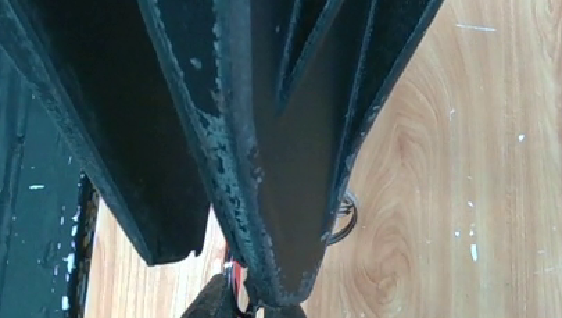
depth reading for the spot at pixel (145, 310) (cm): 32
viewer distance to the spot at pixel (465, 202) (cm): 32
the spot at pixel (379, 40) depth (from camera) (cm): 9
